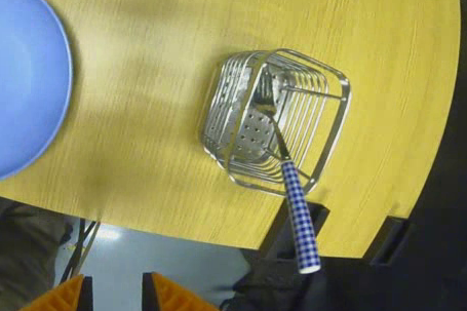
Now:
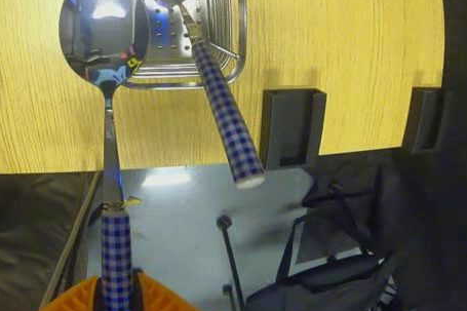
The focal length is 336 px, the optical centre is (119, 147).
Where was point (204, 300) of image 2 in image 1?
out of view
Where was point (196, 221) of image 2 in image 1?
[130, 279]
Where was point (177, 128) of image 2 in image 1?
[206, 208]
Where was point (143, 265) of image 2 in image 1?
hidden
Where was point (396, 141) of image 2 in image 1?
[360, 254]
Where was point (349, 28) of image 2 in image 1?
[364, 159]
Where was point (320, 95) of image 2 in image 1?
[324, 211]
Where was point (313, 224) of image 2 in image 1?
[237, 306]
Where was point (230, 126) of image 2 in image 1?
[305, 231]
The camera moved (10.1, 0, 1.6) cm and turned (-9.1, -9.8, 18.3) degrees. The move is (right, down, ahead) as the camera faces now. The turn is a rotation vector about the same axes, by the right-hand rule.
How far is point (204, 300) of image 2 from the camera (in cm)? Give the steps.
Same point in image 1: out of view, so can't triangulate
Estimated depth ≈ 146.2 cm
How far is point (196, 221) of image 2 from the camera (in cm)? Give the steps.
Same point in image 1: (130, 279)
Lens distortion: too large to triangulate
Estimated depth ≈ 127.5 cm
